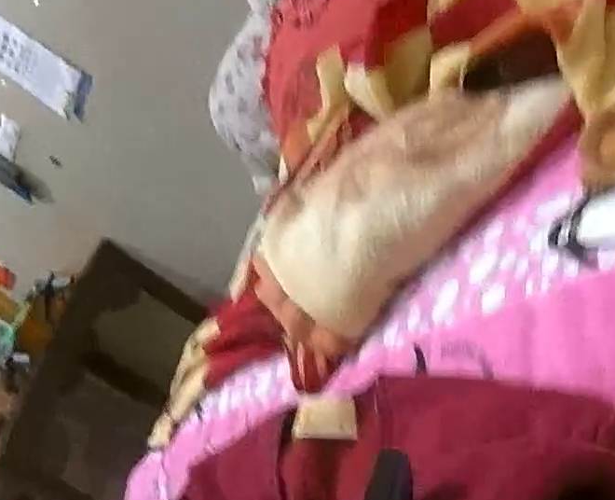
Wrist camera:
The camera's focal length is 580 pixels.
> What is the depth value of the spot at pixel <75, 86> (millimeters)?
roughly 1500 mm
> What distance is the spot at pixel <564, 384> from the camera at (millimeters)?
roughly 180 mm
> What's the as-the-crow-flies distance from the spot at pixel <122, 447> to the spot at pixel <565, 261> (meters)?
roughly 2.628 m
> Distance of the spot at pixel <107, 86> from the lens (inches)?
roughly 58.0 in
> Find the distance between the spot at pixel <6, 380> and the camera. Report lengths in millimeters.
roughly 1707 mm
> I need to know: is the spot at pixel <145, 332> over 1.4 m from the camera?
yep
